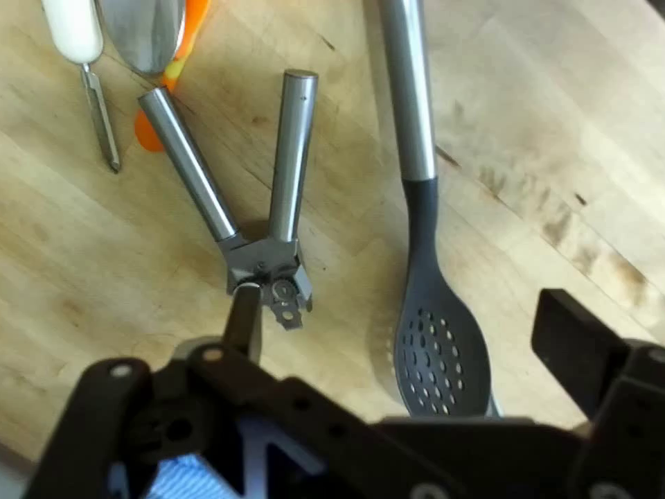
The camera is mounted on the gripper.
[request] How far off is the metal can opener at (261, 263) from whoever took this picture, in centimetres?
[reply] Roughly 33.1 cm.
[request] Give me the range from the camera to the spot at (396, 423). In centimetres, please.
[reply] Estimated at 9.8 cm.
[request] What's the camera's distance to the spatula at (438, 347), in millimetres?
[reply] Approximately 360 mm.
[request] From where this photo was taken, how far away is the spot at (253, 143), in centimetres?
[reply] Around 31.7 cm.
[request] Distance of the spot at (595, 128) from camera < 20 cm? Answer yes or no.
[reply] No.
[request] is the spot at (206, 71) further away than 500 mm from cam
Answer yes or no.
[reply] No.
